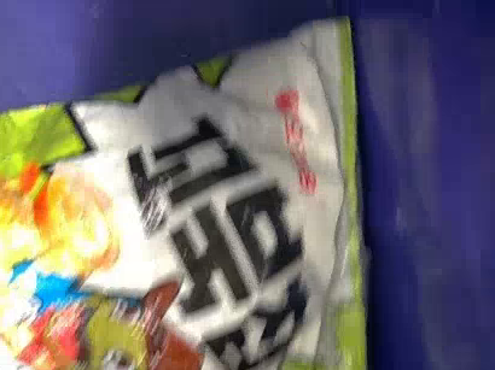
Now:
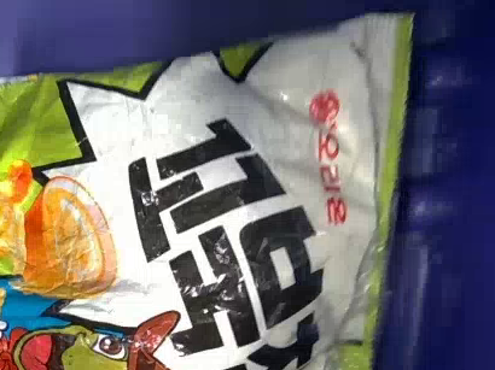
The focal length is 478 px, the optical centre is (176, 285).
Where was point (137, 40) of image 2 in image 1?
[80, 86]
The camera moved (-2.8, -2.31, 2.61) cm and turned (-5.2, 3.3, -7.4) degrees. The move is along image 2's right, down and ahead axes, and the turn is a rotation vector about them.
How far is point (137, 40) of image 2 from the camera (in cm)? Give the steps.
Same point in image 1: (80, 86)
Lens distortion: small
Without the rotation = (80, 86) rotated by (5.2, -3.3, 7.4) degrees = (77, 17)
Parallax in x = 77 − 137 = -60 px
Pixels from centre = 77 − 176 = -99 px
Depth = (focal length × move right − pixels from centre × move ahead) ÷ parallax = (478 × (-2.8) − (-99) × 2.61) ÷ (-60) = (-1338.4 − (-258.39)) ÷ (-60) = -1080.01 ÷ (-60) = 18.0 cm
